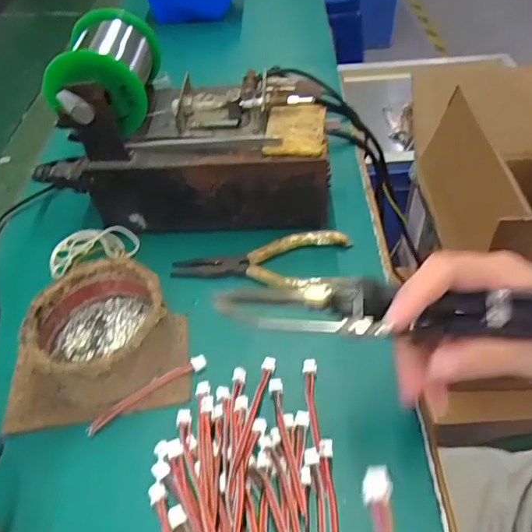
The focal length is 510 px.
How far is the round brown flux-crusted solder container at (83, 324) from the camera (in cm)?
31.9
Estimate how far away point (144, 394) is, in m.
0.30
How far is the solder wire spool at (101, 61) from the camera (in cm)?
38.4
